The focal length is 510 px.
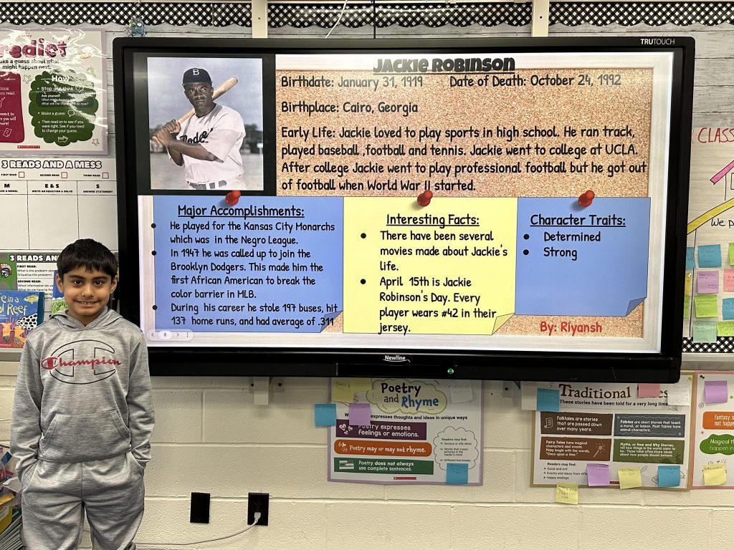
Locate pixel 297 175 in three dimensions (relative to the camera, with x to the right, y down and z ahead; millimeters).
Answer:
(-208, -298, 1531)

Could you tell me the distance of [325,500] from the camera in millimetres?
1752

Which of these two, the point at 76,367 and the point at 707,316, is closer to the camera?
the point at 76,367

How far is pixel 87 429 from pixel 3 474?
55cm

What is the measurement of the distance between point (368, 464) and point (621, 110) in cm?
137

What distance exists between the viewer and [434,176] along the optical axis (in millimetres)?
1520

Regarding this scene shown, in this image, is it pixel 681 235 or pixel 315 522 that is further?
pixel 315 522

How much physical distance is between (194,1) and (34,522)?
5.22ft

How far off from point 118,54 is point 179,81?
0.60ft

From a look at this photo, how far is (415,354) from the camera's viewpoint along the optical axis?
153 centimetres

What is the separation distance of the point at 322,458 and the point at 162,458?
55 cm

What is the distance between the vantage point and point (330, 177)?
1532 mm

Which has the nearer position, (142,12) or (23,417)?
(23,417)

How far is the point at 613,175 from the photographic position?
4.91ft

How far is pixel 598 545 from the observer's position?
174 centimetres

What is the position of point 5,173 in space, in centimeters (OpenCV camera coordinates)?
(-119, -33, 167)

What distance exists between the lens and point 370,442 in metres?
1.73

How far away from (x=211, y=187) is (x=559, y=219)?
3.42 ft

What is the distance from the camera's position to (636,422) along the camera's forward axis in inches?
66.8

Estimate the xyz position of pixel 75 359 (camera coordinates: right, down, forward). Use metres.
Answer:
(-0.77, 0.22, 1.34)

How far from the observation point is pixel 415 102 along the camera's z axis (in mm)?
1502
